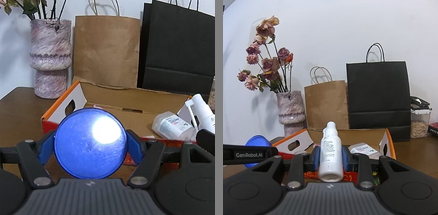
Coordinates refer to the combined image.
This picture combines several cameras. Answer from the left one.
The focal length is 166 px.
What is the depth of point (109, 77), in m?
0.49
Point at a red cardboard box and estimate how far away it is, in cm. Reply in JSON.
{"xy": [136, 99], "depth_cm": 43.8}
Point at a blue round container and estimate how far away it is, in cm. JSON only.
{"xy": [89, 144], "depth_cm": 12.8}
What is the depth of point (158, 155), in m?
0.08
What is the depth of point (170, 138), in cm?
29.8
